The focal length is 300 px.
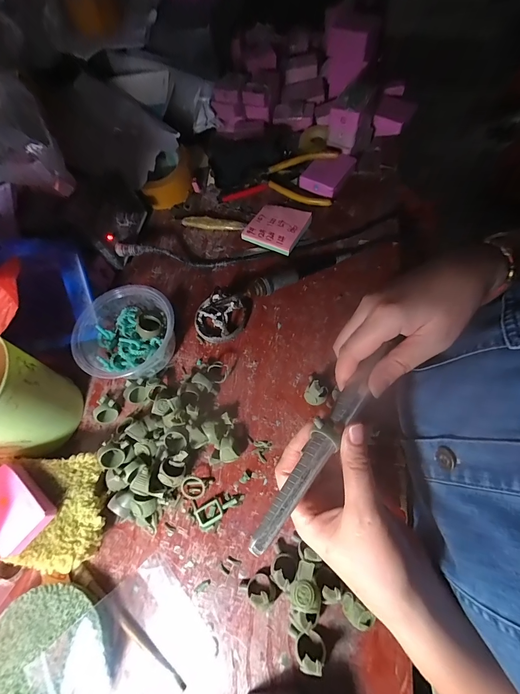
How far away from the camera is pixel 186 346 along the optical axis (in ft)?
1.277

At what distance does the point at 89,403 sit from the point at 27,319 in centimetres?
12.5

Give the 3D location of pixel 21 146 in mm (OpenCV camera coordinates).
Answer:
(-282, -236, 359)

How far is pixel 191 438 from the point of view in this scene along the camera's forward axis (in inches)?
12.26

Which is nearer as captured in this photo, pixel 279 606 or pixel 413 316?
pixel 413 316

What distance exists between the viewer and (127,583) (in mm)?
287

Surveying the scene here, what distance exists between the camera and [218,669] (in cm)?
25.3

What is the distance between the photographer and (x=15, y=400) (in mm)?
270

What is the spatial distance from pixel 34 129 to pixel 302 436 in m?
0.456

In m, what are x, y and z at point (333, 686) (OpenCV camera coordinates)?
(0.057, 0.266, 0.239)

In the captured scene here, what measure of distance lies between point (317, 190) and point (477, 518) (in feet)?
1.448

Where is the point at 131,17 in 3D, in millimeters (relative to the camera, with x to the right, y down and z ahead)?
(-204, -522, 482)

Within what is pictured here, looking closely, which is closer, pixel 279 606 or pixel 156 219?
pixel 279 606

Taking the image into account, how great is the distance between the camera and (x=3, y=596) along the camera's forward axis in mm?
283

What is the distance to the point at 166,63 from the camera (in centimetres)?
49.3

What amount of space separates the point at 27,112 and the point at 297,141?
1.238ft

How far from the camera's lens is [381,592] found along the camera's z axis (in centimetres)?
18.9

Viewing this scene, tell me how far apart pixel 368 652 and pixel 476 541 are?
0.152 m

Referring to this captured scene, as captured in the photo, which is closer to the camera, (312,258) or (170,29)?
(312,258)

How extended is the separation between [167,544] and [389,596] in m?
0.206

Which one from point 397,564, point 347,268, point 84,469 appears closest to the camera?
point 397,564

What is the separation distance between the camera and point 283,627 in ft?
0.860

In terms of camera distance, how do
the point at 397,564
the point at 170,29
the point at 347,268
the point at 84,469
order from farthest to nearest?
1. the point at 170,29
2. the point at 347,268
3. the point at 84,469
4. the point at 397,564
